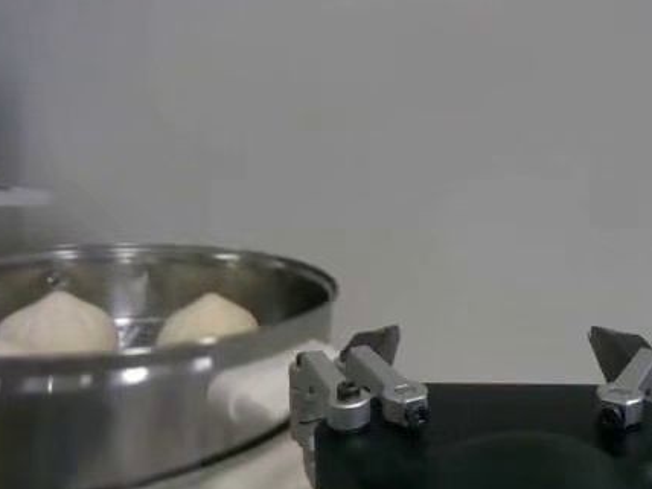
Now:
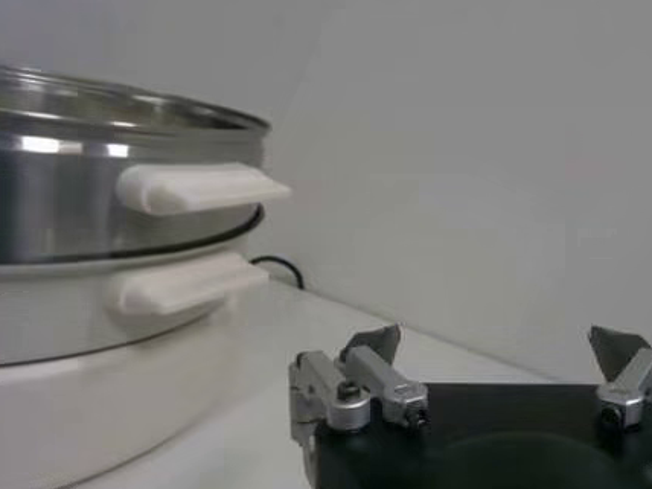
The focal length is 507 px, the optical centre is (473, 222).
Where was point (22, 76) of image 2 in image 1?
[117, 252]
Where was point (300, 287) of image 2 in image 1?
hidden
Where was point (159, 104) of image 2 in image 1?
[232, 260]
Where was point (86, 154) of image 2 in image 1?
[177, 371]
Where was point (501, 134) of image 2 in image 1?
[559, 251]
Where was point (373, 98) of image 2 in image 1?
[428, 221]
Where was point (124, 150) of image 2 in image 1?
[211, 359]
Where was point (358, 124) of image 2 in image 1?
[415, 247]
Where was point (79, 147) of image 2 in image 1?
[172, 366]
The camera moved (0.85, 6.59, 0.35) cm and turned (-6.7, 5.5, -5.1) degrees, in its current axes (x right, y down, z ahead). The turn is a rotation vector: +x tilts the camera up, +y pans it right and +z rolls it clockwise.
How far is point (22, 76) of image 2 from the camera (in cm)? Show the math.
Match in image 1: (117, 252)
Lens distortion: small
Without the rotation = (117, 252) rotated by (6.7, -5.5, 5.1) degrees = (39, 156)
Parallax in y = 156 − 76 = 80 px
Pixels from centre = 156 − 222 = -66 px
Depth = (focal length × move down − pixels from centre × move ahead) / parallax = (507 × 6.59 − (-66) × 0.35) / 80 = (3341.13 − (-23.1)) / 80 = 3364.23 / 80 = 42.1 cm
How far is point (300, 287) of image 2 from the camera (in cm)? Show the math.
Match in image 1: hidden, so can't triangulate
Estimated depth ≈ 64.6 cm
